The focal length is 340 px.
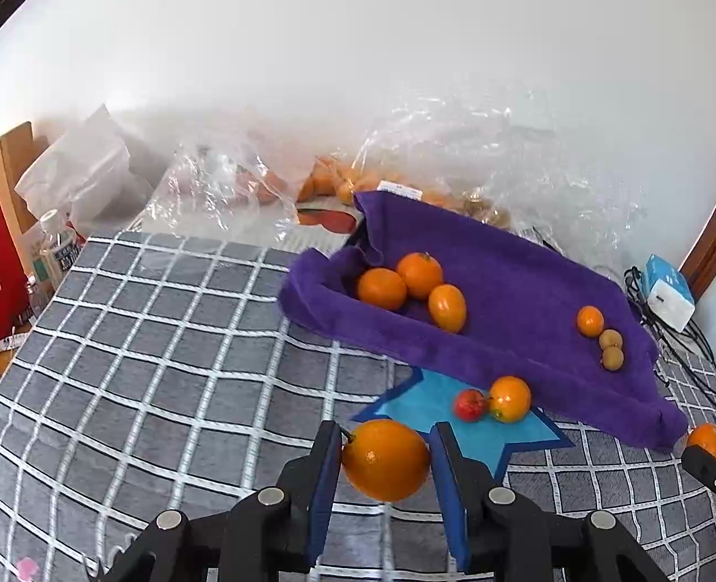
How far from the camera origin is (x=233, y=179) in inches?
13.85

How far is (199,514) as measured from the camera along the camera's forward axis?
0.482ft

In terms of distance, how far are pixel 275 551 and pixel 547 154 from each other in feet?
1.75

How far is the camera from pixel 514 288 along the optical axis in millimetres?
351

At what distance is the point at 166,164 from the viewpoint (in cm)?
52.2

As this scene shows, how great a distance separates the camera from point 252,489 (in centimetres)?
16.5

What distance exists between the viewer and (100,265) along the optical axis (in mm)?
277

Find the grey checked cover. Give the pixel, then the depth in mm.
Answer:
(167, 358), 224 mm

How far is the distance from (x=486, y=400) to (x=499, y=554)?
0.18 metres

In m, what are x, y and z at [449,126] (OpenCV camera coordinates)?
(0.116, -0.224, 0.411)

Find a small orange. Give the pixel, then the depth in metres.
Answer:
(386, 459), 0.093 metres

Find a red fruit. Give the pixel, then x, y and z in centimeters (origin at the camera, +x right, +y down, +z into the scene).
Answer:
(469, 404), at (7.6, 7.6, 21.6)

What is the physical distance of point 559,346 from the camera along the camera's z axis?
0.29 meters

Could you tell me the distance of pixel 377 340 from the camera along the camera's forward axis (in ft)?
0.82

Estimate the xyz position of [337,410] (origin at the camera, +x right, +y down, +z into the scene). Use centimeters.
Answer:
(-1.5, 7.8, 21.7)

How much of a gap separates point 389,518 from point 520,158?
0.47 m

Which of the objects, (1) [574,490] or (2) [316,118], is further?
(2) [316,118]

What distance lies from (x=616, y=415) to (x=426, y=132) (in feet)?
1.31

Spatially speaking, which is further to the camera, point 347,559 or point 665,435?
point 665,435
